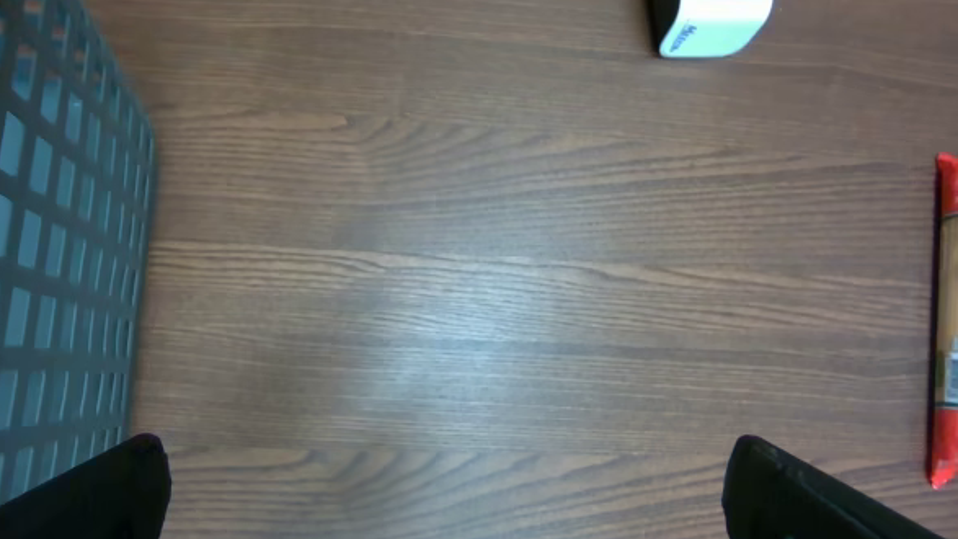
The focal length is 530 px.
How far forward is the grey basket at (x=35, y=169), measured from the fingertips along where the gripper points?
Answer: 6.8in in the pointing direction.
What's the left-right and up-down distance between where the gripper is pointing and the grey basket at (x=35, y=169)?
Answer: Go 7.5in left and 0.4in up.
